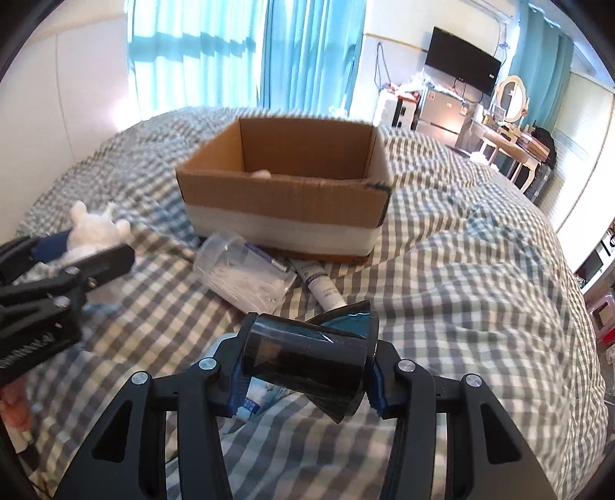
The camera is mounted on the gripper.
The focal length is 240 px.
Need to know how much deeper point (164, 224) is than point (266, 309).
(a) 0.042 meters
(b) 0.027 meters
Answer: (a) 0.042 meters
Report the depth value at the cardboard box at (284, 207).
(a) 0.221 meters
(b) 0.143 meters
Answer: (a) 0.221 meters
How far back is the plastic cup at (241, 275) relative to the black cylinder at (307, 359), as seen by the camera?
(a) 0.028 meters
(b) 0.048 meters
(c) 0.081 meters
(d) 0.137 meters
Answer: (d) 0.137 meters
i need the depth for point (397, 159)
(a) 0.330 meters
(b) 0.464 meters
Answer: (b) 0.464 meters
